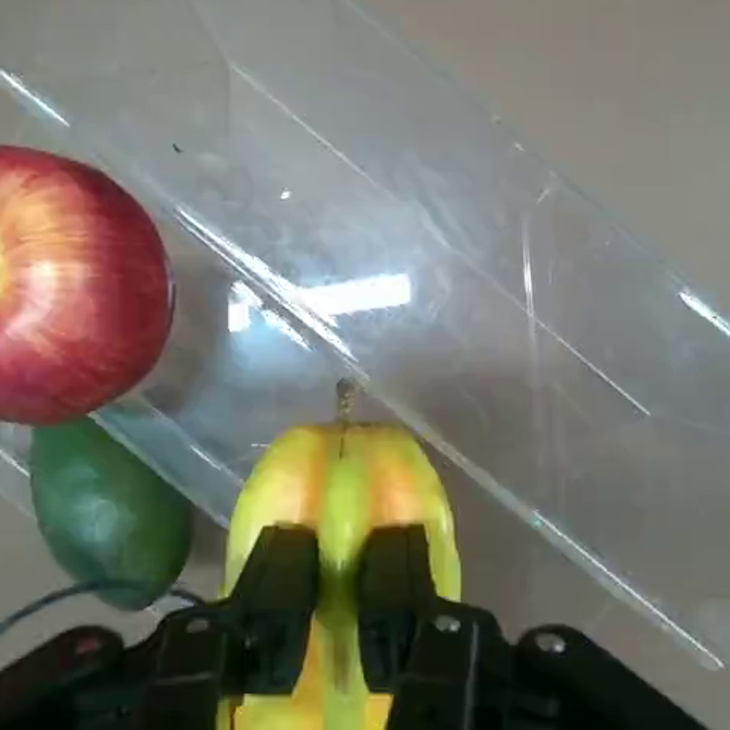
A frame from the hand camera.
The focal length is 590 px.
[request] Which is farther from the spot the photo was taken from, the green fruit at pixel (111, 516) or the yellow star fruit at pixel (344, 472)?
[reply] green fruit
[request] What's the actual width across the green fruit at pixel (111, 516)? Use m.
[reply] 0.051
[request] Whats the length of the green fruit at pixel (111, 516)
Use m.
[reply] 0.079
